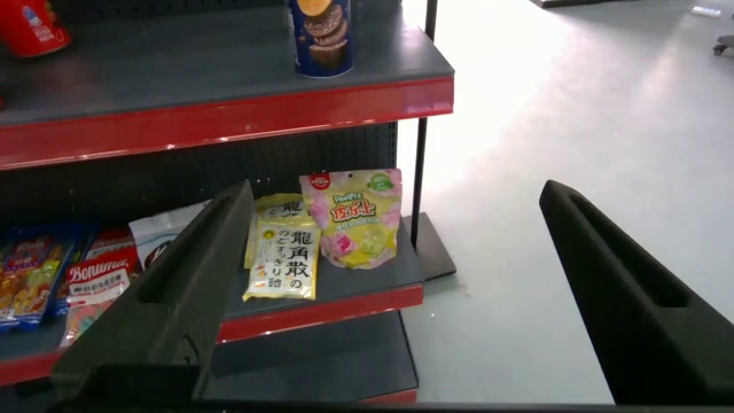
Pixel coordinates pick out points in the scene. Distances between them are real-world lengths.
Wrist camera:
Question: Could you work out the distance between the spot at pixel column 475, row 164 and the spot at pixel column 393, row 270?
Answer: 121.5 cm.

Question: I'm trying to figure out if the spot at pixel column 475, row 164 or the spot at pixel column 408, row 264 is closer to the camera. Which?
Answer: The spot at pixel column 408, row 264.

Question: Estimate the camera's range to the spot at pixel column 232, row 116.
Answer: 38.3 cm.

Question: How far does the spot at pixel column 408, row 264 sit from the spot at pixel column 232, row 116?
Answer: 47.9 cm.

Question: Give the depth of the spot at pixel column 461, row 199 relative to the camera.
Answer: 166.3 cm.

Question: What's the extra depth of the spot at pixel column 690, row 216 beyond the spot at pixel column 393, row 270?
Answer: 86.2 cm.

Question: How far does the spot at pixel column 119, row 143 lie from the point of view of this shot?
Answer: 37.7 cm.

